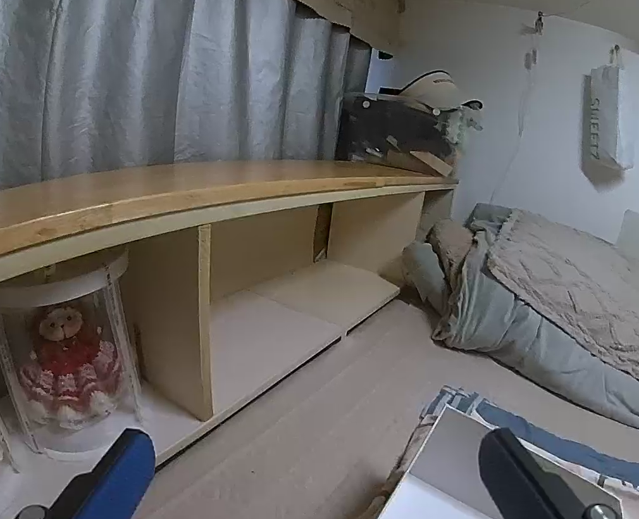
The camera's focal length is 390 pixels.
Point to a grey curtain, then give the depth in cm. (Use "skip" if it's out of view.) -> (64, 64), 43.0 cm
